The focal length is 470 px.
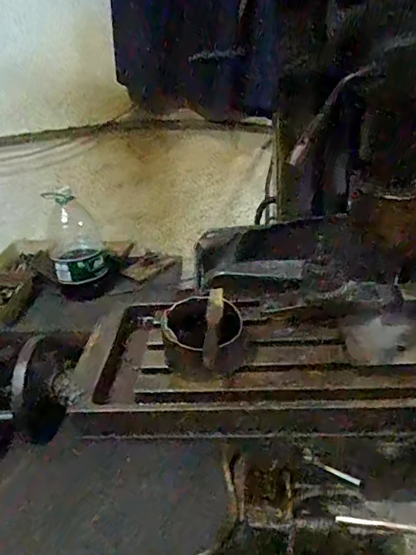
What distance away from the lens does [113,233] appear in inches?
79.61

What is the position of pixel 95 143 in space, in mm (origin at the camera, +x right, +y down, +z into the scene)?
(-466, -552, 1952)

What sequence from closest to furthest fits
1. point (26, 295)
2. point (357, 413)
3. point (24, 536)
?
point (357, 413) → point (24, 536) → point (26, 295)

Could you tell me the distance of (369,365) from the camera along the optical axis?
1.892ft

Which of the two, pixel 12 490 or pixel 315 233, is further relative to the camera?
pixel 12 490

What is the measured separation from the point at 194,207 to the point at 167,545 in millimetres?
1178

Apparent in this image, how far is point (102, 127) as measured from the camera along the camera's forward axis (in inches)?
74.94

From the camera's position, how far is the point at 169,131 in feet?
5.729

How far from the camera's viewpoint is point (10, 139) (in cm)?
195.7

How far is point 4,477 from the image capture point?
136.9cm

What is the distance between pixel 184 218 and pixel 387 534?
4.847ft

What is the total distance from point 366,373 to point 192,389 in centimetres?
21.4

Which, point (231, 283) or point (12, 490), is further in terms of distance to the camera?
point (12, 490)

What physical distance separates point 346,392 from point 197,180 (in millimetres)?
1369

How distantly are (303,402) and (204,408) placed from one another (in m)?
0.118

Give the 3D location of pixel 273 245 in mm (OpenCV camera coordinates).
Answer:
(124, -62, 901)

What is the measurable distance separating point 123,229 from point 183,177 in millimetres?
382

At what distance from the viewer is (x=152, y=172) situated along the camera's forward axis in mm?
1872

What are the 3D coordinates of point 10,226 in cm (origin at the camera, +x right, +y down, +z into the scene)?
(-93.6, -24.0, 223.7)

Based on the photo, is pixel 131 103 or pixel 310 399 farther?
pixel 131 103

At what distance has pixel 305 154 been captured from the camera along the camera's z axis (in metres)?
0.644

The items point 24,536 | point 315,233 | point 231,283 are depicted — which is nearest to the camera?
point 231,283

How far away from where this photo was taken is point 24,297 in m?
1.668
